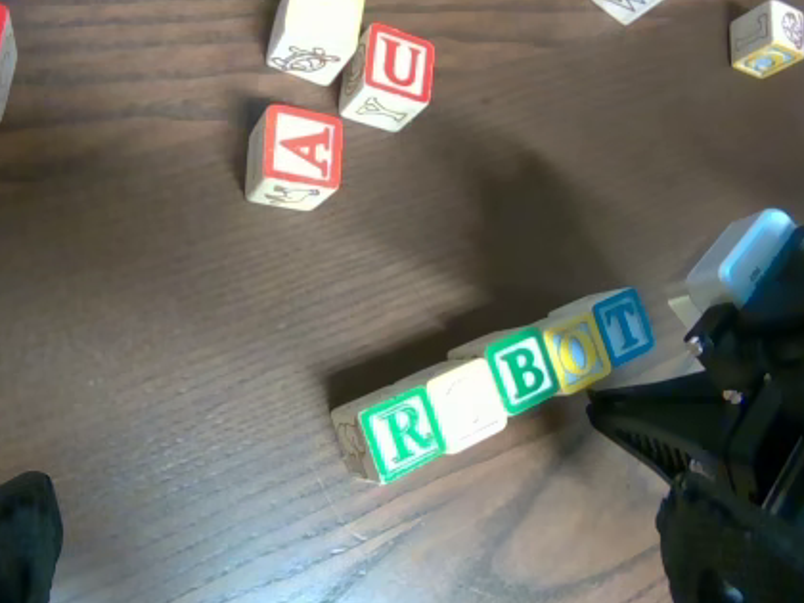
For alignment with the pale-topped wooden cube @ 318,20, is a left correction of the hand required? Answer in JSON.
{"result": true}

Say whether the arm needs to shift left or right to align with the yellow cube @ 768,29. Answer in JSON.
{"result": "right"}

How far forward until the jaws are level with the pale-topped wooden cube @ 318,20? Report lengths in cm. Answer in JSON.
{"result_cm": 19.7}

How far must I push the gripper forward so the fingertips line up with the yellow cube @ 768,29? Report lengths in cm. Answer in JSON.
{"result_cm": 32.9}

